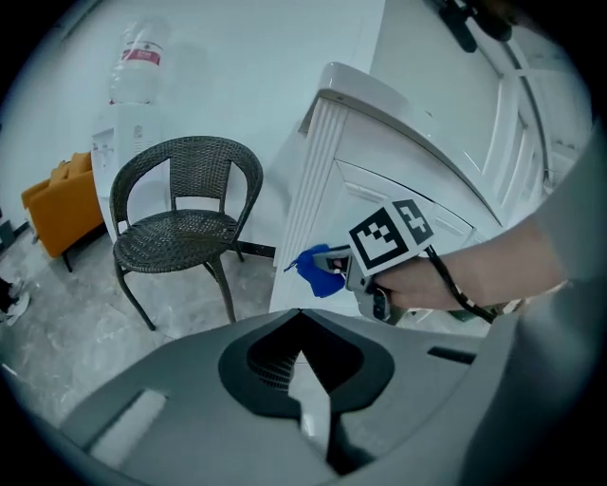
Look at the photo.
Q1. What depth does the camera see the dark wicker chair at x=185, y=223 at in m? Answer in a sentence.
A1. I'd say 0.427 m.

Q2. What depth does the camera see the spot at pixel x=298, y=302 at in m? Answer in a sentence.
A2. I'd say 0.448 m.

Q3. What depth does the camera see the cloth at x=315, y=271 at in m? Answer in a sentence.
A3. I'd say 0.292 m.

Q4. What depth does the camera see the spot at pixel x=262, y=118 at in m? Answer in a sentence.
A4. I'd say 0.531 m.

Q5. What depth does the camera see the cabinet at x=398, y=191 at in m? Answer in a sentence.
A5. I'd say 0.263 m.

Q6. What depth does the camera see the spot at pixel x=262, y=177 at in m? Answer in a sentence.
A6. I'd say 0.431 m.

